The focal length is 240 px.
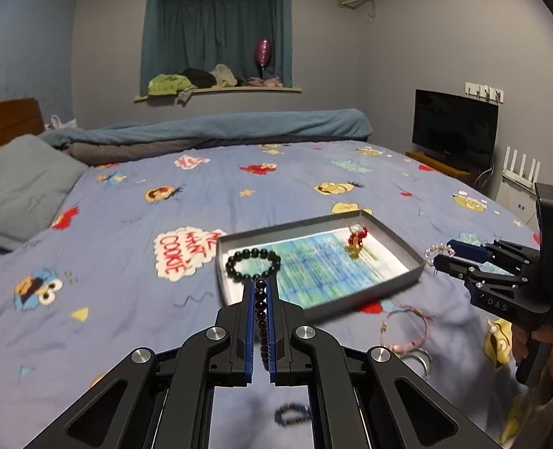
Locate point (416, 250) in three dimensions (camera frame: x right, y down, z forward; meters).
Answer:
(0.271, 0.048, 0.409)

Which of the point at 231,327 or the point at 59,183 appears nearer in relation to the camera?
the point at 231,327

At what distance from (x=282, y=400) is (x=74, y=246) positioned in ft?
1.603

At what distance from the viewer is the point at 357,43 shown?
205.9 centimetres

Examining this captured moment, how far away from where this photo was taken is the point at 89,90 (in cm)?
146.4

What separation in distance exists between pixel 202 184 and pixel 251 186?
0.503 feet

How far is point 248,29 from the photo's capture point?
2182 millimetres

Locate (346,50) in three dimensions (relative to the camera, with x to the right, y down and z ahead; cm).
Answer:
(80.7, -191.0, 208.2)

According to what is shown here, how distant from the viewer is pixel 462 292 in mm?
296

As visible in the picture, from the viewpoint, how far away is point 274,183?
2.317ft

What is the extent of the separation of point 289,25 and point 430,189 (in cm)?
222.0

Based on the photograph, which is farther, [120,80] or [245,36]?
[245,36]

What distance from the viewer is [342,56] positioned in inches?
83.33

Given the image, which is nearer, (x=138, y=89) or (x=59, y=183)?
(x=59, y=183)

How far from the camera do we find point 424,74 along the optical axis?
1.378m

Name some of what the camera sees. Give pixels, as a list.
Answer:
- small blue bead bracelet [293,415]
- dark purple bead necklace [261,321]

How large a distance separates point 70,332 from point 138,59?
2.312 metres

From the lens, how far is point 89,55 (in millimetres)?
1289
